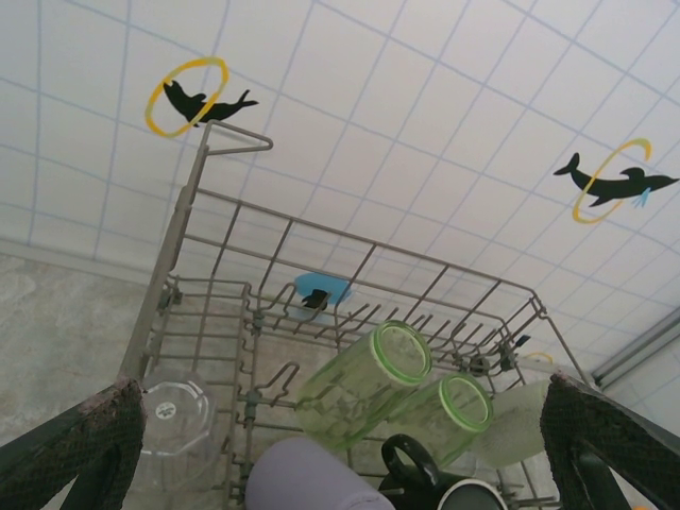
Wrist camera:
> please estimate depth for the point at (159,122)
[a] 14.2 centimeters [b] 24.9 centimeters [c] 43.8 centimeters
c
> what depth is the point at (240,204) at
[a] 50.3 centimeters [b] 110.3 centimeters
a
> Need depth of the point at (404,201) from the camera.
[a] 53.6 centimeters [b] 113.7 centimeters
a
